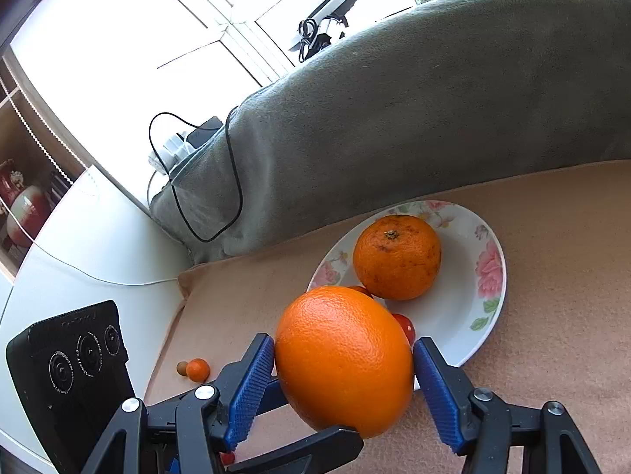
Does the large mandarin measure under 1.9 in across?
Answer:
no
From the camera's view, compared with the big smooth orange at (345, 360), is the floral plate at (487, 275) right or left?
Answer:
right
hey, quick one: if someone slid the big smooth orange at (345, 360) over to the tiny orange fruit at (197, 369), would it be getting closer to the camera or farther from it?
Answer:
farther
With the big smooth orange at (345, 360) as the goal, is the required motion of the tiny orange fruit at (197, 369) to the left or to the right in the image?
Answer:
right
What horizontal direction, left or right, takes the large mandarin to the tiny orange fruit at (197, 369) in this picture?
Answer:
left
Take the tiny orange fruit at (197, 369) as the reference point: in the frame, is the large mandarin up or down from it?
Answer:
up
Toward the large mandarin: does the big smooth orange at (345, 360) go closer to the camera or farther from the camera?
Answer:
farther
Suppose the tiny orange fruit at (197, 369) doesn't move. Would the floral plate at (487, 275) have to travel farther from the camera or closer to the camera to reach it?
Answer:
farther
